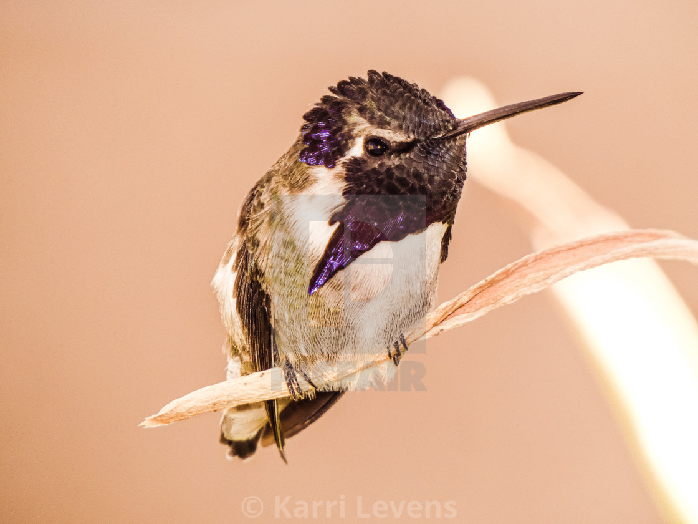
How much jaw opening does the hummingbird at (341, 246) require, in centimeters? Format: JSON
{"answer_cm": 2.6}
